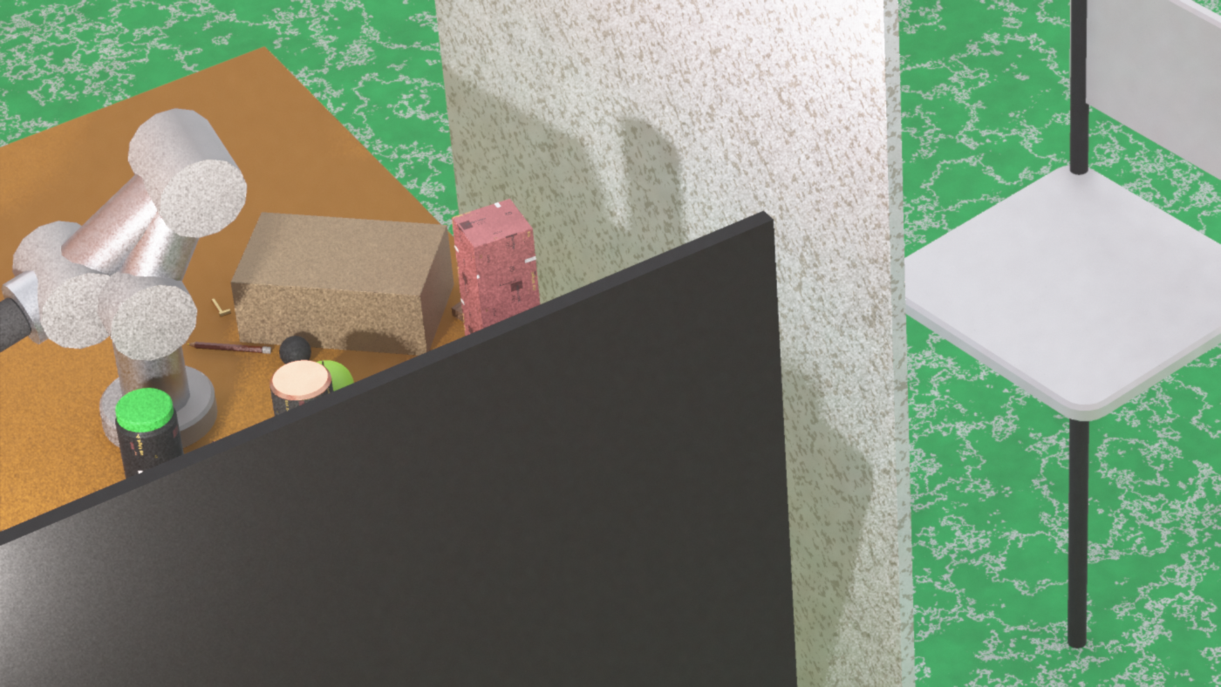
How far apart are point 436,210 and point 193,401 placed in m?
1.92

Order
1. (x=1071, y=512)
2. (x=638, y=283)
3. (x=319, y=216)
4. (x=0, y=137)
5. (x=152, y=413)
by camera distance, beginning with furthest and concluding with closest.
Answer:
(x=0, y=137), (x=1071, y=512), (x=319, y=216), (x=152, y=413), (x=638, y=283)

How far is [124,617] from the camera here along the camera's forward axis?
13.284 feet

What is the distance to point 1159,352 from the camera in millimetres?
5541

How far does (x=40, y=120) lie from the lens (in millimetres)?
6975

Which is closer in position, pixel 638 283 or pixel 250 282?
pixel 638 283

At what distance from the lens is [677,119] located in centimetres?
501.9

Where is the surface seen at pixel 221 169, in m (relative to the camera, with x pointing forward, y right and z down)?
(4.593, -0.452, -0.202)

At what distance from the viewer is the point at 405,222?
16.275ft

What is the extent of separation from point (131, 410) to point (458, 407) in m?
0.65

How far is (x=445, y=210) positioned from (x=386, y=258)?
1786 mm

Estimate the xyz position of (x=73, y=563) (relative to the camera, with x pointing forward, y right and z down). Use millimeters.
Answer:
(3974, -540, 222)

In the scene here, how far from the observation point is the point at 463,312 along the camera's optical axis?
16.056ft

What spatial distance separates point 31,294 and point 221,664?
2.339 feet

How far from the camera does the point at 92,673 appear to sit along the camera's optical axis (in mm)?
4066

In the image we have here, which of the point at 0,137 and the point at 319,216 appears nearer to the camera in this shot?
the point at 319,216

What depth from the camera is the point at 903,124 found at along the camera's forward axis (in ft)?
22.29
